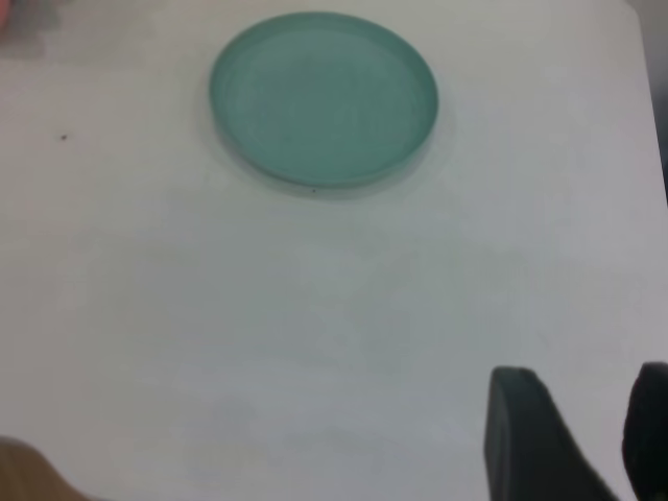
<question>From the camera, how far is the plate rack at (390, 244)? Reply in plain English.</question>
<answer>I can't tell, because I don't see any plate rack.</answer>
